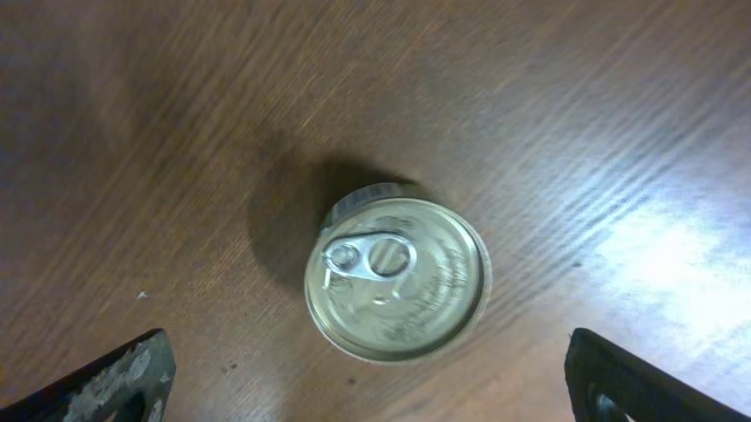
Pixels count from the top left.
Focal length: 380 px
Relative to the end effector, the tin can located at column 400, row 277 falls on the right.
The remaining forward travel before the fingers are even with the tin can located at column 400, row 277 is 5.8 centimeters.
